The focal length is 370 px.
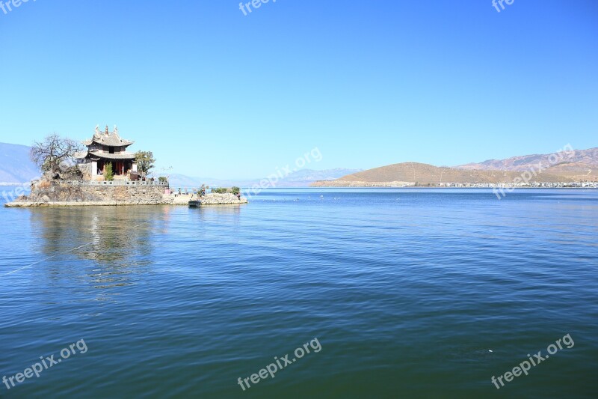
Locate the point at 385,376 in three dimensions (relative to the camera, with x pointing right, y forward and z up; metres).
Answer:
(2.01, 8.66, -4.12)

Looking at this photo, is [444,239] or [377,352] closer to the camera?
[377,352]

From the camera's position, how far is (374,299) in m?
14.3

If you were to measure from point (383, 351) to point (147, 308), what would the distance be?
856 cm

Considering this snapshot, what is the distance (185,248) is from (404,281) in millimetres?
16567

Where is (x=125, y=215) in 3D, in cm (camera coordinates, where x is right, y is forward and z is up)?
(-2576, 5528, -233)

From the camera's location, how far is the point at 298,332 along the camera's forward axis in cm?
1122

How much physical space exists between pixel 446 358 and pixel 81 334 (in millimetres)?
10509

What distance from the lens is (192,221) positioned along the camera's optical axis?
47.5 metres

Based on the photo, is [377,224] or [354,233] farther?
[377,224]

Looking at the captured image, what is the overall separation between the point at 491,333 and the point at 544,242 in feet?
72.7

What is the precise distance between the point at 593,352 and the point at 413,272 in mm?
9202

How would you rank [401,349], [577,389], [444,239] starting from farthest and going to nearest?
[444,239]
[401,349]
[577,389]

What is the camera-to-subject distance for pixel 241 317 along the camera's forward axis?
12.5 m

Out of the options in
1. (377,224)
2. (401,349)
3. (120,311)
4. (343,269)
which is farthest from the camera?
(377,224)

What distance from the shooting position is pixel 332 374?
8781 millimetres

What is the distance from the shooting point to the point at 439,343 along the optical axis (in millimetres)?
10367

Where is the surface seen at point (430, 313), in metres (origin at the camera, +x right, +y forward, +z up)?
(4.48, 12.73, -3.88)

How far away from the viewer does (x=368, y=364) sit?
30.2 feet

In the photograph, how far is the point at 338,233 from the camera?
1387 inches

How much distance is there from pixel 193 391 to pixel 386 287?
33.0 feet

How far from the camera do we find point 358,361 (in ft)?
30.7

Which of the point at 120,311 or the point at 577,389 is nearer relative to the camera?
the point at 577,389
